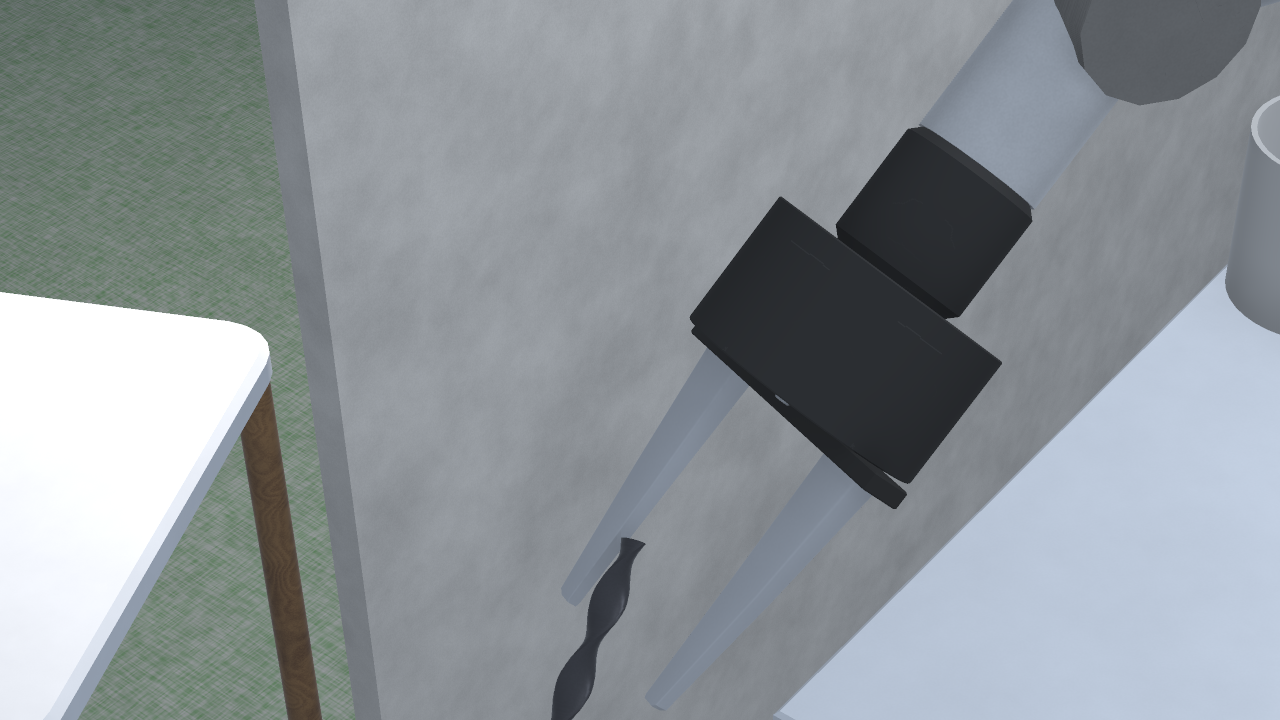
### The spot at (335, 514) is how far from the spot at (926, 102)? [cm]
Just about 49.2 centimeters.

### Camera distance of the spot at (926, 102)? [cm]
About 139.0 centimeters from the camera.

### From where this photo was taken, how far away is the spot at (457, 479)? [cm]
Depth: 113.9 centimeters.

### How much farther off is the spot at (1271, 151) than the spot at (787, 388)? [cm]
About 54.0 centimeters further away.

